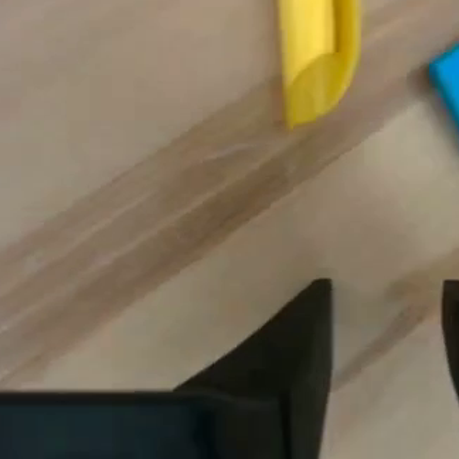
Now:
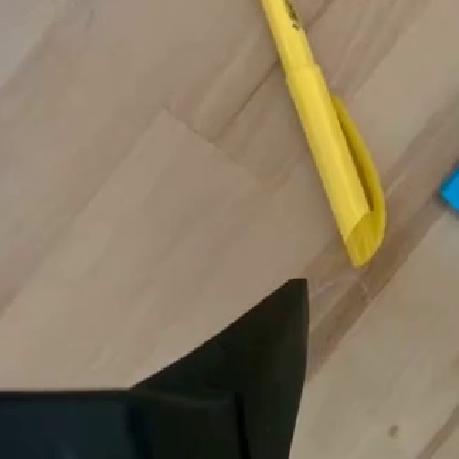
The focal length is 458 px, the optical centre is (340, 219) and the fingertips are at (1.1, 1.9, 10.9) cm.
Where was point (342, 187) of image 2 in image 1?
[307, 5]
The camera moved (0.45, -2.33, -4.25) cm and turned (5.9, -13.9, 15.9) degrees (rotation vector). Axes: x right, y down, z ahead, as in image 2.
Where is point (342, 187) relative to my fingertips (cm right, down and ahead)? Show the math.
Same point in image 1: (307, 5)
Lens distortion: small
With the camera's turn undone = (307, 5) rotated by (-5.9, 13.9, -15.9) degrees = (368, 61)
Shift in y = 61 - 187 = -126 px
Pixels from centre = 61 - 219 = -158 px
Depth = (focal length · move down - pixels from centre · move ahead) / shift = (458 · (-2.33) - (-158) · (-4.25)) / (-126) = (-1067.14 - 671.5) / (-126) = -1738.64 / (-126) = 13.8 cm
Right of the camera = (x - centre x) · depth / focal length = (342 - 340) · 13.8 / 458 = 0.1 cm
Down from the camera = (y - centre y) · depth / focal length = (187 - 219) · 13.8 / 458 = -1.0 cm
From the fingertips = (right, down, depth) - fingertips = (0.1, -1.0, 13.8) - (1.1, 1.9, 10.9) = (-1.0, -2.9, 2.9) cm
Would closing now pinch that exact spot? no
